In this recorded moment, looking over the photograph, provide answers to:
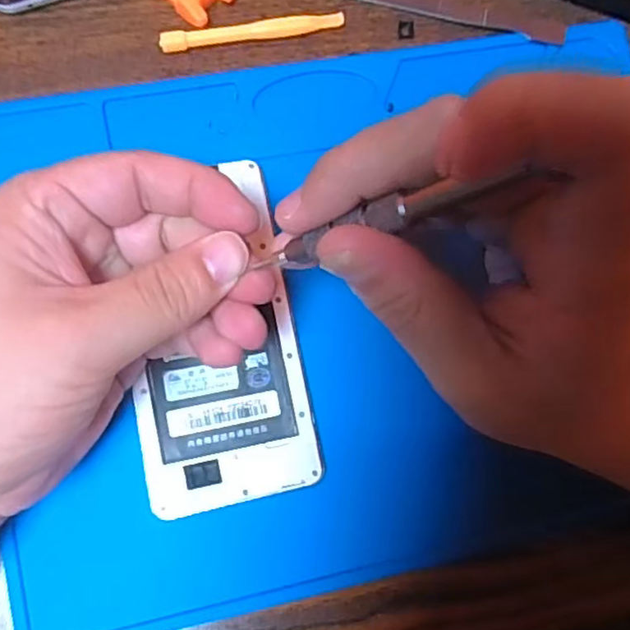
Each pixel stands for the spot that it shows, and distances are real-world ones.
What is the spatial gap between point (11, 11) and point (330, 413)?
224 mm

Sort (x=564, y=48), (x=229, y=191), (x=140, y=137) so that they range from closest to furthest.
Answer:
(x=229, y=191)
(x=140, y=137)
(x=564, y=48)

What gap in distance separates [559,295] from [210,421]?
15.9 cm

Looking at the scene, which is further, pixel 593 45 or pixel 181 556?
pixel 593 45

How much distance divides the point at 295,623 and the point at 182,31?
26.0 centimetres

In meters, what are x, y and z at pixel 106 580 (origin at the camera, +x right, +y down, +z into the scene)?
(-0.084, 0.107, 0.252)

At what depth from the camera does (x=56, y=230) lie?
0.633 feet

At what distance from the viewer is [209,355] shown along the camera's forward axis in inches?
8.26

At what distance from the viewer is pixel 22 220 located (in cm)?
18.8

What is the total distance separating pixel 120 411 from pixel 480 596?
172 mm

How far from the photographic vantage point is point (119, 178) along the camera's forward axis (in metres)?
0.202

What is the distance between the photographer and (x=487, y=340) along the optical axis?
6.81 inches

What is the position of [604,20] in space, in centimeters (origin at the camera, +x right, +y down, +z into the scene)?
(14.3, -14.5, 32.3)

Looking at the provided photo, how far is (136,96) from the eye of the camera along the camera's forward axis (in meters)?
0.285

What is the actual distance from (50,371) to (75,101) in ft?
0.517

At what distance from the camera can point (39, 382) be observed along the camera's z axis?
0.565ft

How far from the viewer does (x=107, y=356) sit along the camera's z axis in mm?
181

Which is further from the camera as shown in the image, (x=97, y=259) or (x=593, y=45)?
(x=593, y=45)

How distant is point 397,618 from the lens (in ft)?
0.872

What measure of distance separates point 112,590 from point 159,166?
0.168m

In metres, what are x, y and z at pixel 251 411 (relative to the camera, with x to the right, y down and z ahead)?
(-0.027, 0.041, 0.266)

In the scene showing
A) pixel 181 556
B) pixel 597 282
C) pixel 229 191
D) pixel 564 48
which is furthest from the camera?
pixel 564 48
